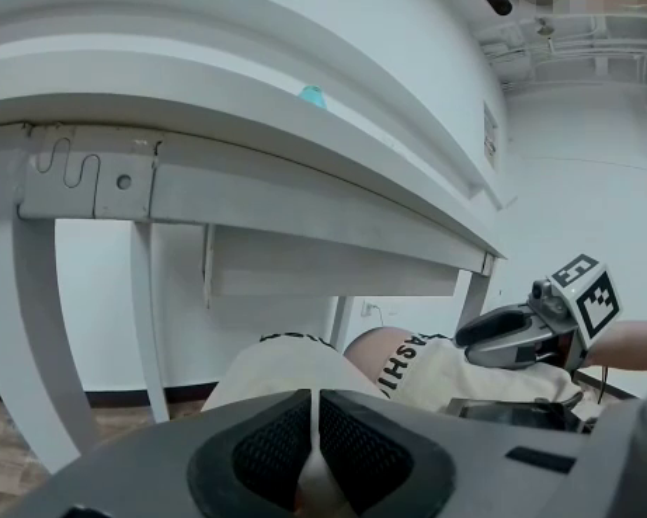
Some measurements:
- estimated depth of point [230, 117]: 90 millimeters.
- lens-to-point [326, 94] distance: 806 millimeters.
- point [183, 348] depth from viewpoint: 628 millimeters.
